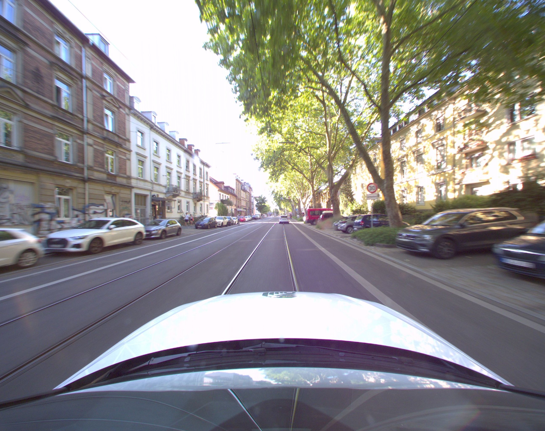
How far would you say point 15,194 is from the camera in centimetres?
1180

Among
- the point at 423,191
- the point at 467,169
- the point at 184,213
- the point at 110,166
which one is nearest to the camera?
the point at 467,169

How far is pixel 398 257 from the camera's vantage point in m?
7.61

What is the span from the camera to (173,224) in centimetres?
1701

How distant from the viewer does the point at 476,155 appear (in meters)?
17.5

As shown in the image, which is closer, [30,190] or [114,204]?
[30,190]

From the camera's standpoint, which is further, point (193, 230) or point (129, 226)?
point (193, 230)

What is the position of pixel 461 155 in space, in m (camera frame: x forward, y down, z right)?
(19.02, -5.42, 17.28)

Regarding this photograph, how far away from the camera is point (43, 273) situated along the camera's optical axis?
6.31 metres

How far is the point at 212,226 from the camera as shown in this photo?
1050 inches

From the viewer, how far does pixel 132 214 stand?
2059cm

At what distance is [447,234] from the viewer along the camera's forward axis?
22.7 ft

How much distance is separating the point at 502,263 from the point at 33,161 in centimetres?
2222

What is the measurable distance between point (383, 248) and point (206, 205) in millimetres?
38346

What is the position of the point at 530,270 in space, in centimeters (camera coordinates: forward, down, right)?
(460, 125, 573)

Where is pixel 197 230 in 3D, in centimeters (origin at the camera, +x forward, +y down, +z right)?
(2241, 181, -862)

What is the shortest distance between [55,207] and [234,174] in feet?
199

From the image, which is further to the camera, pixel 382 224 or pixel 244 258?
pixel 382 224

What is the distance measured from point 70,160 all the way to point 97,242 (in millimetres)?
9948

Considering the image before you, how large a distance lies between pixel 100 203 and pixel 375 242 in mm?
20685

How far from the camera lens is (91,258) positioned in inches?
336

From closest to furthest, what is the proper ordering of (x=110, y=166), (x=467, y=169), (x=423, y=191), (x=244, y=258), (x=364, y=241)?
(x=244, y=258)
(x=364, y=241)
(x=467, y=169)
(x=110, y=166)
(x=423, y=191)

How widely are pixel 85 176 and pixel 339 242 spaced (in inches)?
748
